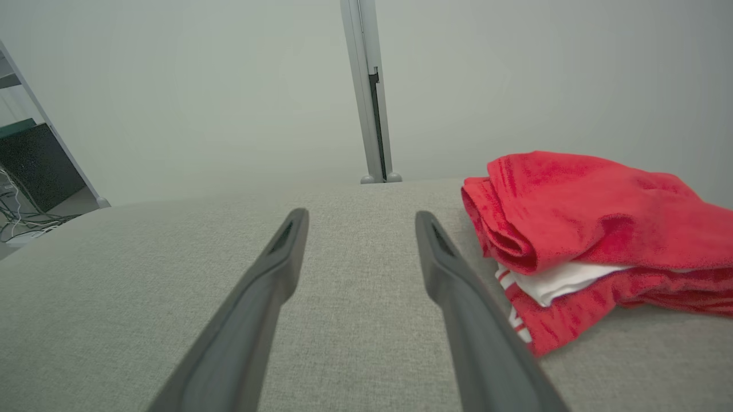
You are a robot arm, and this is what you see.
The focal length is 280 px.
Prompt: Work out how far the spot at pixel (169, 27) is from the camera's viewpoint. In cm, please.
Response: roughly 63.4 cm

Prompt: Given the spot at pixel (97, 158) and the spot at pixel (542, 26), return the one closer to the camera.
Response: the spot at pixel (542, 26)

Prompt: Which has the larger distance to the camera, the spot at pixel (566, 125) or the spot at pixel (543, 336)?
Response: the spot at pixel (566, 125)

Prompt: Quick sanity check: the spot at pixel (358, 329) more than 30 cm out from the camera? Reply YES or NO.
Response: NO

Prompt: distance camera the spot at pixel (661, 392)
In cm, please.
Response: roughly 15.2 cm

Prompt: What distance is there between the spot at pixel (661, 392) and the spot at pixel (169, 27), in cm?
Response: roughly 94.7 cm

